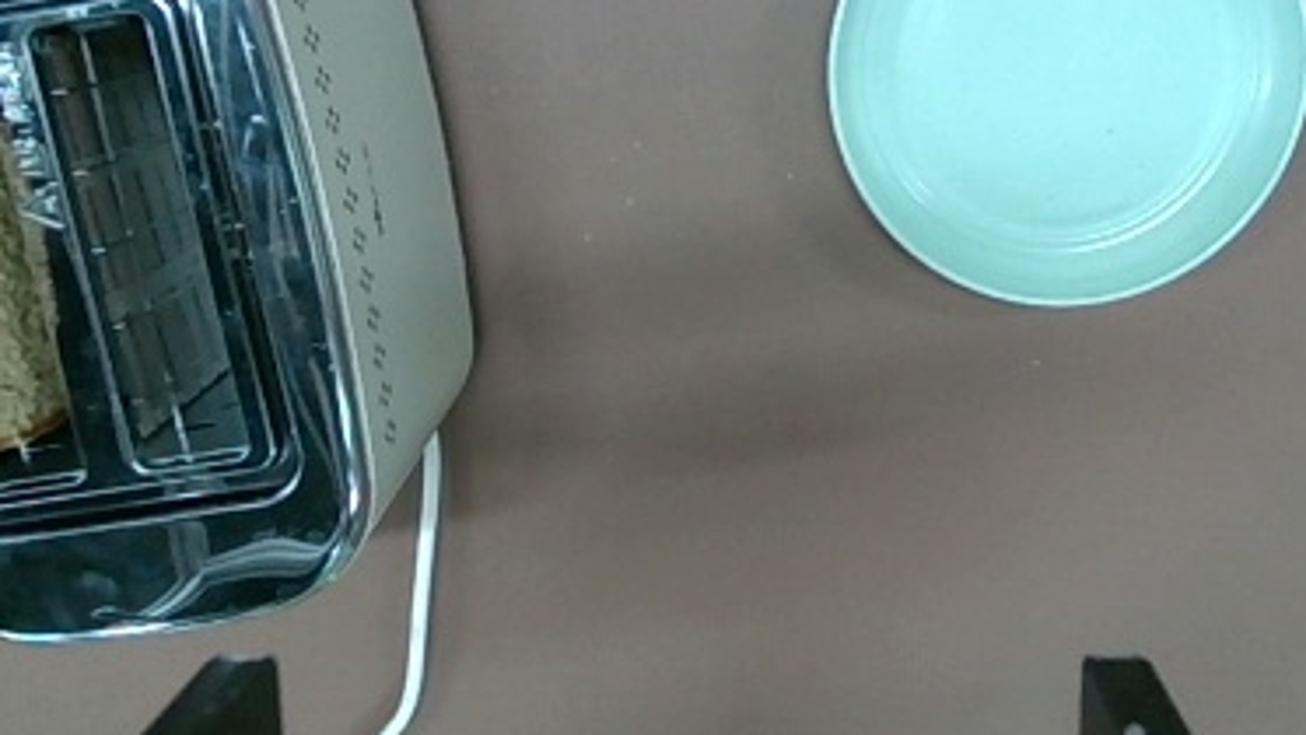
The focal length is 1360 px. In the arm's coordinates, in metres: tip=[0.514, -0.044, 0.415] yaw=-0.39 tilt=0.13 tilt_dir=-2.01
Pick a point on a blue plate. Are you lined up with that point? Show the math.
Blue plate: pixel (1076, 26)
Spot straight below the gripper: (752, 105)
Gap right in the picture ≈ 0.136 m
Gap up in the picture ≈ 0.032 m
Picture right, in the arm's axes = (cos(yaw), sin(yaw)) = (cos(-0.39), sin(-0.39)) = (0.925, -0.380)
Picture up, in the arm's axes = (-sin(yaw), cos(yaw)) = (0.380, 0.925)
Move = gap right × picture right + gap up × picture up = 0.136 × (0.925, -0.380) + 0.032 × (0.380, 0.925) = (0.138, -0.022) m
Goal = tip + move = (0.514, -0.044) + (0.138, -0.022) = (0.652, -0.066) m
Length of the move = √(0.138² + (-0.022)²) = 0.140 m
Lined up (within 0.02 m)? 0.140 ≥ 0.02, so no
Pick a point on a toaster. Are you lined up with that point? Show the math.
Toaster: pixel (180, 19)
Spot straight below the gripper: (752, 105)
Gap right in the picture ≈ -0.161 m
Gap up in the picture ≈ 0.058 m
Picture right, in the arm's axes = (cos(yaw), sin(yaw)) = (cos(-0.39), sin(-0.39)) = (0.925, -0.380)
Picture up, in the arm's axes = (-sin(yaw), cos(yaw)) = (0.380, 0.925)
Move = gap right × picture right + gap up × picture up = -0.161 × (0.925, -0.380) + 0.058 × (0.380, 0.925) = (-0.127, 0.115) m
Goal = tip + move = (0.514, -0.044) + (-0.127, 0.115) = (0.387, 0.071) m
Length of the move = √((-0.127)² + 0.115²) = 0.171 m
Lined up (within 0.02 m)? 0.171 ≥ 0.02, so no
